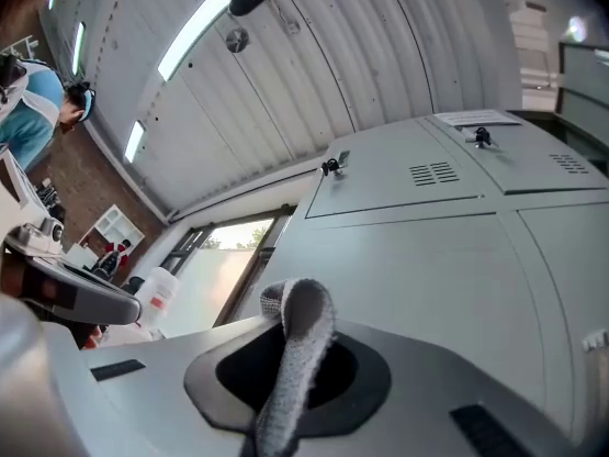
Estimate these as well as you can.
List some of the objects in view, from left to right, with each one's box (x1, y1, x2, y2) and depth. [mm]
white plastic container: [135, 267, 179, 332]; 930 mm
window: [160, 207, 293, 338]; 1811 mm
gray metal cabinet: [308, 120, 482, 218]; 270 mm

